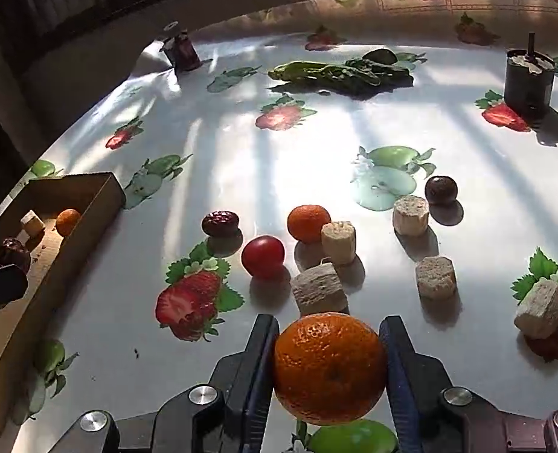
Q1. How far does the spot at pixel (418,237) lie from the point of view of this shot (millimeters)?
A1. 259

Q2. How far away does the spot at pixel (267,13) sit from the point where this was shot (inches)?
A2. 25.5

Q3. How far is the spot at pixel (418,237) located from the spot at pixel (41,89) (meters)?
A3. 2.185

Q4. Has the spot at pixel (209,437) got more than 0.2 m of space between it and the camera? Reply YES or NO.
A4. NO.

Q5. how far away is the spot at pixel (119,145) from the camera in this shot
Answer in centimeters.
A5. 50.9

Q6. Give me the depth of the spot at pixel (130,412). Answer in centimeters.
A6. 21.9

